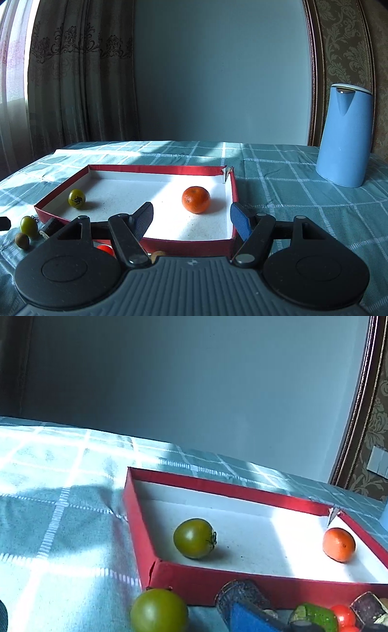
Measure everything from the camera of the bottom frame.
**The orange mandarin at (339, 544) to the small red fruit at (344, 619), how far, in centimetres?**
roughly 14.9 centimetres

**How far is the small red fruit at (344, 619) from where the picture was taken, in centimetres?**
The depth is 23.8 centimetres.

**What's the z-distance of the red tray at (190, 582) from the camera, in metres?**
0.218 metres.

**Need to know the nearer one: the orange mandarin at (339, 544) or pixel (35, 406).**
That's the orange mandarin at (339, 544).

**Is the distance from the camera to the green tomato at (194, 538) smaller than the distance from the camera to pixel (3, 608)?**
nope

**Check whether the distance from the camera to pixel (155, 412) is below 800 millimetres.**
nope

